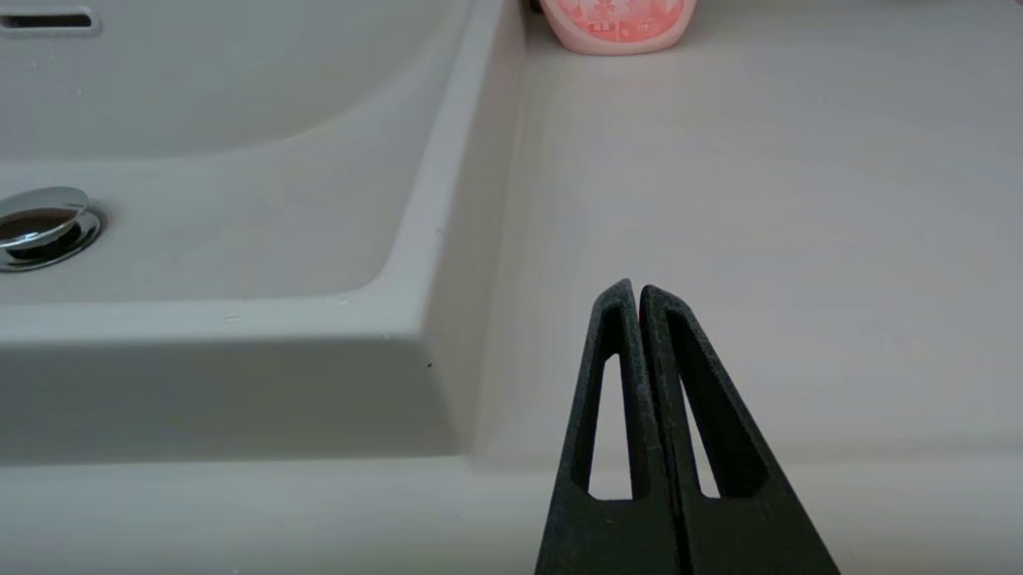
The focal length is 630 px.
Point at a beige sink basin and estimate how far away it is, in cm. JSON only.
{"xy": [218, 126], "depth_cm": 41.9}
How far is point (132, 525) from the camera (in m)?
0.181
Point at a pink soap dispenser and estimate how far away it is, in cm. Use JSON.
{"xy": [616, 14], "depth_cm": 38.2}
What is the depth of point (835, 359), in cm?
23.0
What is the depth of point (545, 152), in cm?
32.4
